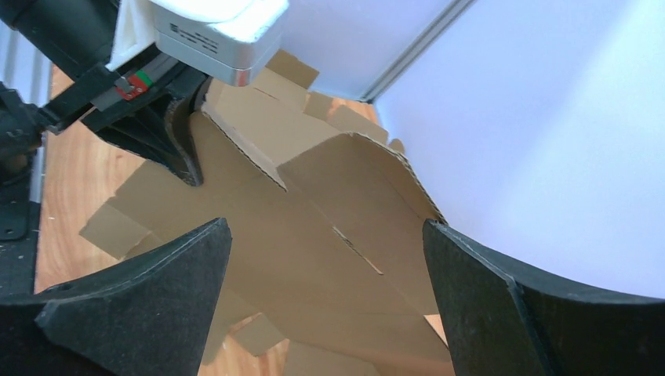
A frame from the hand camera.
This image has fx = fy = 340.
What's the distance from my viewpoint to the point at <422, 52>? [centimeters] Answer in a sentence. The point at <422, 52> has a depth from the camera of 85 cm.
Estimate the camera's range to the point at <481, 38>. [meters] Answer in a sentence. The distance between the lens and the point at <481, 38> is 0.73 m.
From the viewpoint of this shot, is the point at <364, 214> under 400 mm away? Yes.
